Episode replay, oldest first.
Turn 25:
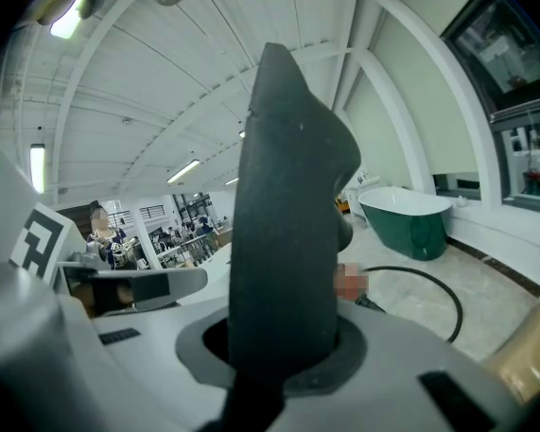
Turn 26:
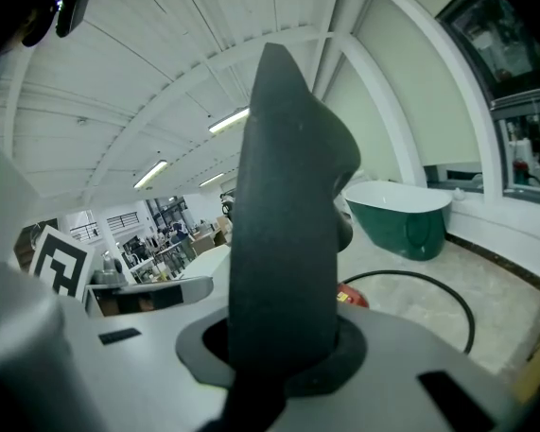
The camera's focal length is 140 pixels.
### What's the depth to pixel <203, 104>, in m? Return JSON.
{"result_m": 1.97}

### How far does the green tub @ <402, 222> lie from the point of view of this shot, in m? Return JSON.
{"result_m": 0.92}

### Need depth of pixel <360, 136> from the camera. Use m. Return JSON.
{"result_m": 1.97}

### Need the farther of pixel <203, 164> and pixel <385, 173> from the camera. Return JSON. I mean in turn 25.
{"result": "pixel <203, 164>"}

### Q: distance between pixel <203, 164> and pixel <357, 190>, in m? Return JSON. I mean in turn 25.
{"result_m": 4.22}

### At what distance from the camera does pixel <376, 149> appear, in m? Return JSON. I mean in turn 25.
{"result_m": 2.11}

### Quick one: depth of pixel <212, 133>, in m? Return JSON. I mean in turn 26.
{"result_m": 2.98}

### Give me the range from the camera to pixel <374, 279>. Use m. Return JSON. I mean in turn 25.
{"result_m": 1.11}

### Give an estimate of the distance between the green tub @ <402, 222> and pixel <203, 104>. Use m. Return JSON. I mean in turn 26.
{"result_m": 3.16}

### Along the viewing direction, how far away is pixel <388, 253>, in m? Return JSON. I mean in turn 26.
{"result_m": 1.21}

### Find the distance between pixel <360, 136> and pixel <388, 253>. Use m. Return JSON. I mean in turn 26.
{"result_m": 1.92}

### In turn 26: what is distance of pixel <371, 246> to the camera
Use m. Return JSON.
{"result_m": 1.47}

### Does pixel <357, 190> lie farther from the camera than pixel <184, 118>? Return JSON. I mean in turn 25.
{"result": true}

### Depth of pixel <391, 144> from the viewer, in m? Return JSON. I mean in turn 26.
{"result_m": 1.40}

